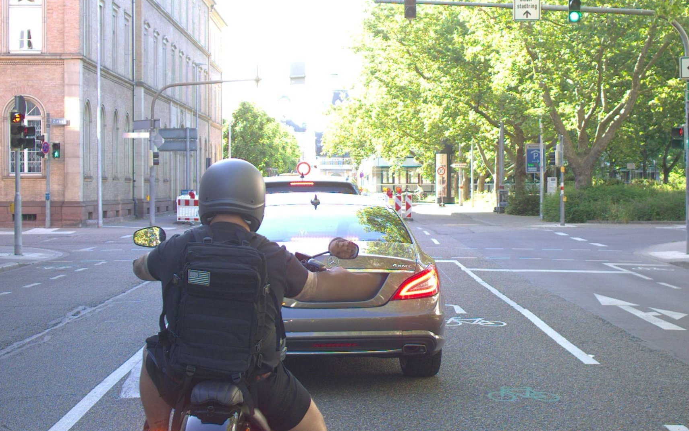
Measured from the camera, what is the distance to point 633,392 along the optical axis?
10195mm

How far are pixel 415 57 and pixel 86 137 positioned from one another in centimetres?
3186

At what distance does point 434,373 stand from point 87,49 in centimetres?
3955

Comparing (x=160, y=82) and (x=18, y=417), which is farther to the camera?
(x=160, y=82)

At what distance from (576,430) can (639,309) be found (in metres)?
8.91

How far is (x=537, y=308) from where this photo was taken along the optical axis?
17144mm

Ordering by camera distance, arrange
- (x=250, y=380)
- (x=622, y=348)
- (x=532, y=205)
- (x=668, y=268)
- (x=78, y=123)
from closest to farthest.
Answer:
(x=250, y=380)
(x=622, y=348)
(x=668, y=268)
(x=78, y=123)
(x=532, y=205)

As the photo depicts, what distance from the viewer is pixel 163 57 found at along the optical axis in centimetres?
6389

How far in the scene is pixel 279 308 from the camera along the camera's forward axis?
16.5ft

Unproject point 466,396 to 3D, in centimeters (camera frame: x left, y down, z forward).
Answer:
(-88, 130, 996)

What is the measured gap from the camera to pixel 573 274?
78.8 feet

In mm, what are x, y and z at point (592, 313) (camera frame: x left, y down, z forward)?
(-2985, 1174, 16611)

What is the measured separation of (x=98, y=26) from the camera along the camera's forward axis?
166 feet

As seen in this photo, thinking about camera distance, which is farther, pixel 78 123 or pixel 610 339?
pixel 78 123

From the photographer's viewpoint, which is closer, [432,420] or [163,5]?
[432,420]

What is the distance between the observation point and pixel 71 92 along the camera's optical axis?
48.4 m

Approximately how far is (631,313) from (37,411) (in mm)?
9054

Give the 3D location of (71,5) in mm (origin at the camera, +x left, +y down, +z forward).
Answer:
(9572, -7313, 48309)

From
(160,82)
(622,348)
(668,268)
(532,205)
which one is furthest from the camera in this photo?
(532,205)

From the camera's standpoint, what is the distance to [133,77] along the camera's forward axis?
56.7 metres

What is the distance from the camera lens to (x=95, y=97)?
48.9 m

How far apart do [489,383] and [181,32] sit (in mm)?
61708

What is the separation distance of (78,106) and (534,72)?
1907 cm
